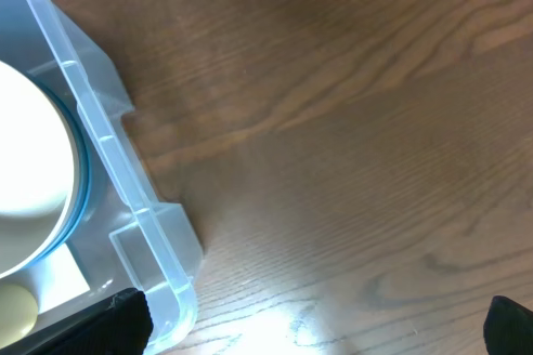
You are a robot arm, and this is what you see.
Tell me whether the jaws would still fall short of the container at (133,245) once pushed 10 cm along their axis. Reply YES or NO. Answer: YES
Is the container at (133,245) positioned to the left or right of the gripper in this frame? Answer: Left
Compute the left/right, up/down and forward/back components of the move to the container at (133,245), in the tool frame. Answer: 17.7 cm to the left / 11.8 cm down / 21.9 cm forward
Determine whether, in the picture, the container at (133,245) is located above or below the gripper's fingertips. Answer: Above
